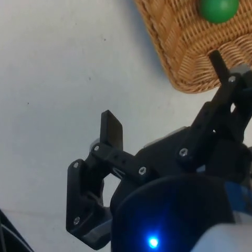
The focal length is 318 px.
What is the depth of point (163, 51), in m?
0.39
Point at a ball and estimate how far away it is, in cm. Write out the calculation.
Pixel: (219, 9)
Edge pixels: (198, 12), (237, 12)
Apparent size = 237 - 198 = 39 px
Real size: about 4.6 cm
Distance = focal length * real size / apparent size = 318 * 4.6 / 39 = 37.5 cm
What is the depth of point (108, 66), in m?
0.47
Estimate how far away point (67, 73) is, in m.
0.48
